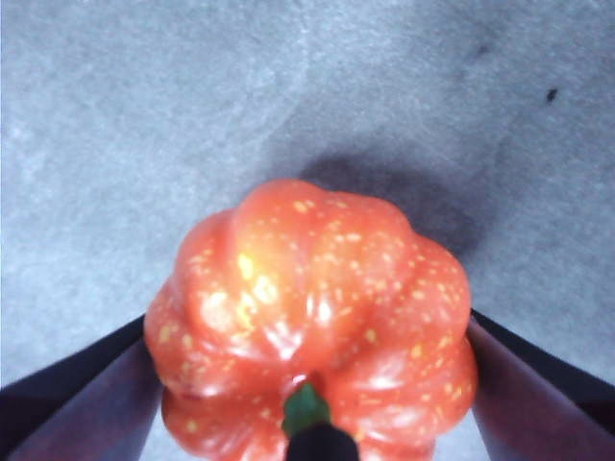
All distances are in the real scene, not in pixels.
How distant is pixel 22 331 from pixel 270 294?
0.409 feet

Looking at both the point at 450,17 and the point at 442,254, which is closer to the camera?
the point at 442,254

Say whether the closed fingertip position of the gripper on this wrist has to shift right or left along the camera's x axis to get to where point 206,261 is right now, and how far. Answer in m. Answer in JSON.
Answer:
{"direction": "left", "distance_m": 0.021}

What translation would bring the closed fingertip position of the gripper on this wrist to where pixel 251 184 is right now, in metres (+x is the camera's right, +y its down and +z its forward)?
(-0.021, -0.040, 0.006)

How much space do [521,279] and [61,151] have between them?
0.15 metres

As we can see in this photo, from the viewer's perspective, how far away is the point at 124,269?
0.15 m

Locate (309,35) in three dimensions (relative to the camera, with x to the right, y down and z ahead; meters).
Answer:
(-0.002, -0.058, 0.130)

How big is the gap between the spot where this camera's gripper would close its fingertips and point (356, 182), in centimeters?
4.3

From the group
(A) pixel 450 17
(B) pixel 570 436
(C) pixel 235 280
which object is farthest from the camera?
(A) pixel 450 17

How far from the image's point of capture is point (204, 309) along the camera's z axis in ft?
0.27

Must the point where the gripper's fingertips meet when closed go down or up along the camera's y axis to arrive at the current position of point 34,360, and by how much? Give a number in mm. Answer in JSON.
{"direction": "down", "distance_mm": 22}

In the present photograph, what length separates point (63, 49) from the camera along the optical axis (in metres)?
0.14

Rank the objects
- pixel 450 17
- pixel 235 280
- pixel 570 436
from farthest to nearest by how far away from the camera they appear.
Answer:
pixel 450 17 → pixel 235 280 → pixel 570 436

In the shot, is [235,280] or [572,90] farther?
[572,90]

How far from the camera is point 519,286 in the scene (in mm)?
141

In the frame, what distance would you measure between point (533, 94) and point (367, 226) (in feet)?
0.26

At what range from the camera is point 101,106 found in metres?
0.14

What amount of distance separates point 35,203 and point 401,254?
126 millimetres

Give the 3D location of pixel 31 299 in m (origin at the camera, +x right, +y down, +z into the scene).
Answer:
(-0.099, 0.025, 0.152)

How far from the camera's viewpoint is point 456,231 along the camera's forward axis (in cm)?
13.9

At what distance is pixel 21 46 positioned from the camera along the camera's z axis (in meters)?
0.14

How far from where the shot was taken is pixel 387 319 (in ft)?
0.27

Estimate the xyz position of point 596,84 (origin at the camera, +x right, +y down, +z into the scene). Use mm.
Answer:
(83, -43, 128)

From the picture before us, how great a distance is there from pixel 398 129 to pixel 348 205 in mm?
51

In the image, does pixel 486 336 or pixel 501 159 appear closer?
pixel 486 336

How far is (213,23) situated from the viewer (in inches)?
5.17

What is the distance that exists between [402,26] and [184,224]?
0.09 metres
